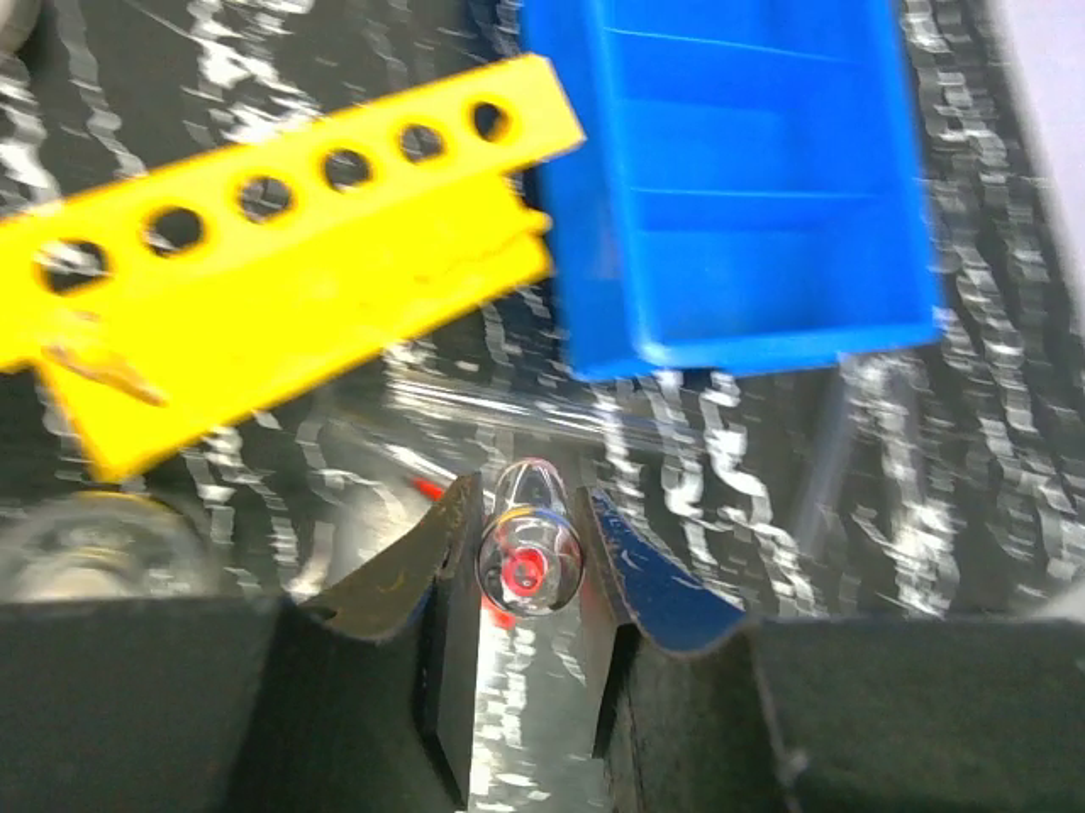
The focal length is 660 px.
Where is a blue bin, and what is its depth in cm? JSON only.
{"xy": [740, 224], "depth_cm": 40.5}
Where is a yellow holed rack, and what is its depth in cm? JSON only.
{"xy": [205, 334], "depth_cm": 28.4}
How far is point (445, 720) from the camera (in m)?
0.081
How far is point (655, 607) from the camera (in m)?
0.079
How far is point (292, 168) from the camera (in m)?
0.236
